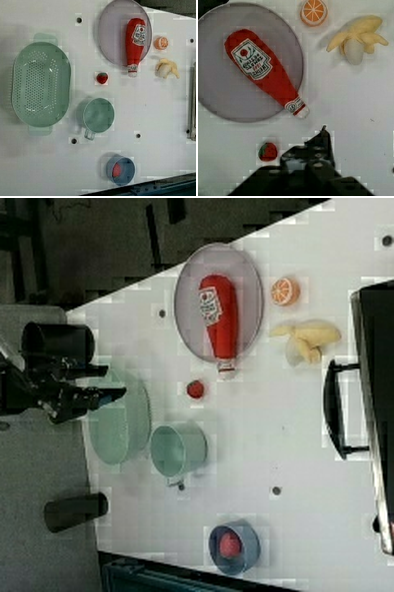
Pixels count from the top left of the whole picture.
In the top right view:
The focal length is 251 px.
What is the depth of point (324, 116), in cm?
53.3
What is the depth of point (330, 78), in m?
0.540
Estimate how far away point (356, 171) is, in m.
0.523
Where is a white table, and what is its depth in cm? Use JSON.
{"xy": [391, 94], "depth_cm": 54.1}
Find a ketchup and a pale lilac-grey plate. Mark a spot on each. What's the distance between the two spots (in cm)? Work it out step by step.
Ketchup: at (261, 75), depth ≈ 48.3 cm
Pale lilac-grey plate: at (212, 82), depth ≈ 50.3 cm
Difference in the image plane ≈ 10.2 cm
Depth difference = 50.3 − 48.3 = 2.0 cm
Straight-line distance = √(difference in the image plane² + depth difference²) = √(10.2² + 2.0²) = 10.4 cm
